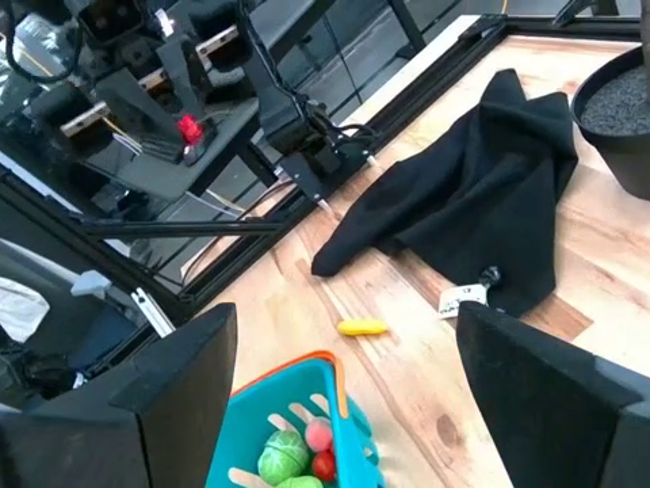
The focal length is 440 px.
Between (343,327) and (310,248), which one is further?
(310,248)

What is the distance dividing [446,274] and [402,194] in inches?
5.70

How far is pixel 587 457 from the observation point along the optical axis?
6.4cm

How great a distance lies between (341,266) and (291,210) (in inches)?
7.61

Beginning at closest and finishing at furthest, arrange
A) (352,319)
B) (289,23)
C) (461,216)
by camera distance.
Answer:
(461,216) → (352,319) → (289,23)

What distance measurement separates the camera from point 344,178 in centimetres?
73.7

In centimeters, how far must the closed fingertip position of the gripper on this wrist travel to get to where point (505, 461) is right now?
4.4

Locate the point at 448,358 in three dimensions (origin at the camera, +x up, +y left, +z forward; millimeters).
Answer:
(-111, -120, 430)

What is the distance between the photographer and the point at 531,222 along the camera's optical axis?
456 millimetres

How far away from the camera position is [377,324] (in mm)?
497

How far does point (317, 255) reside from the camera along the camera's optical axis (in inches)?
24.55

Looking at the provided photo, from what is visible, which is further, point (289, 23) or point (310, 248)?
point (289, 23)

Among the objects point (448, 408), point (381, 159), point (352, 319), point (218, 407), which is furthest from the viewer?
point (381, 159)

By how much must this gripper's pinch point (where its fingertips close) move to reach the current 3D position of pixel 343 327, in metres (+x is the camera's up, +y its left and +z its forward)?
(-0.080, -0.015, 0.410)

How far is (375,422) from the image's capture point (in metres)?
0.43

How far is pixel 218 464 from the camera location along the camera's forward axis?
0.41m

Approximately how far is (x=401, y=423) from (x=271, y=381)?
0.13m

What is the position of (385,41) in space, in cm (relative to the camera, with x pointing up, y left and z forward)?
(151.7, -44.9, 329.7)

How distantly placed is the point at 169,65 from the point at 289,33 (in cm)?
92.9

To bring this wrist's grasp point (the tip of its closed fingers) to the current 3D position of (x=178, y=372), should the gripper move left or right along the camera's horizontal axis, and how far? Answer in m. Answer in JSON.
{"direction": "left", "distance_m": 0.030}

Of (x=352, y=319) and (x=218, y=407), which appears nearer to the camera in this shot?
(x=218, y=407)

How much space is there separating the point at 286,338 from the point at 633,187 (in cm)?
41.8

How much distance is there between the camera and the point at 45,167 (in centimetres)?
352.1

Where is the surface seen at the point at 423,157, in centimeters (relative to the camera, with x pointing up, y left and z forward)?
(12.1, -13.8, 62.3)

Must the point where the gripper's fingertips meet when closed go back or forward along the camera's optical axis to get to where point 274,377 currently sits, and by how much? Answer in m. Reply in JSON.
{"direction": "forward", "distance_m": 0.312}

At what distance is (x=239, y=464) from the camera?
0.43 m

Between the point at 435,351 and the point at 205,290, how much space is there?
1.495 ft
